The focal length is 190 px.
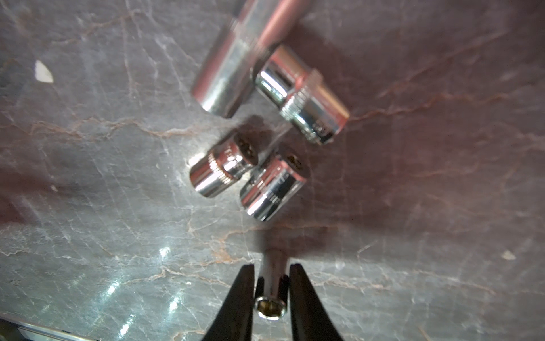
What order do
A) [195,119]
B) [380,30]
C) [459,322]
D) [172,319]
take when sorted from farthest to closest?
[172,319] → [459,322] → [195,119] → [380,30]

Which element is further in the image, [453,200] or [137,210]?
[137,210]

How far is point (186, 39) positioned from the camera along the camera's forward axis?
0.070 m

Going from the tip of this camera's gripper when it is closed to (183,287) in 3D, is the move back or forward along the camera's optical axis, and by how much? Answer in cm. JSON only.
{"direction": "forward", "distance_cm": 3.8}

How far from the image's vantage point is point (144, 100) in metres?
0.082

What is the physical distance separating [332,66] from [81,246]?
0.185 metres

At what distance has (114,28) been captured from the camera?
7.2 centimetres

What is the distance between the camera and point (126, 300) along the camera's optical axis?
0.499 feet

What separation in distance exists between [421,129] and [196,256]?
129 millimetres

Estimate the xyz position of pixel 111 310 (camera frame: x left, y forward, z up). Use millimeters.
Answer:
(133, 163, -114)

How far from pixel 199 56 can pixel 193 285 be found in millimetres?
131

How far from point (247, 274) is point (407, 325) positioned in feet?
0.348

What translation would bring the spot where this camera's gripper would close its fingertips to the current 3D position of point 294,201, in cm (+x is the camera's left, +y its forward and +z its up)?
(-1.2, -0.4, 3.5)

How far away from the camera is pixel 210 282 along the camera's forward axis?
0.126 m

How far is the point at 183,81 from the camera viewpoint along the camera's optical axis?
0.076m

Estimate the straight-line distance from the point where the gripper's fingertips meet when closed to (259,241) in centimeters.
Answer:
1.7

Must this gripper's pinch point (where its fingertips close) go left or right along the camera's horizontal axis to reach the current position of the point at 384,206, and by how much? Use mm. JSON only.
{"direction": "right", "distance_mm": 51}

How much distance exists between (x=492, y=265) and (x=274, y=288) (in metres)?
0.102

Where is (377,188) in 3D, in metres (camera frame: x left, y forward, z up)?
(-0.047, 0.082, -0.009)

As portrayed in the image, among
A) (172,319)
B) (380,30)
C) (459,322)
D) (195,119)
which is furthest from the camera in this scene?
(172,319)

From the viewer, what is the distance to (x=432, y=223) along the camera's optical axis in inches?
3.33

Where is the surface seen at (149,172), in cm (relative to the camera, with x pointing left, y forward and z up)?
(6.1, 9.7, -0.3)

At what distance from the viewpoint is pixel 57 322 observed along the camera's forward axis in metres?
0.189

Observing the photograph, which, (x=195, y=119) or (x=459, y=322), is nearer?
(x=195, y=119)

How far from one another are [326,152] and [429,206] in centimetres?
5.0

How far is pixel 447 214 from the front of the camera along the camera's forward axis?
82 mm
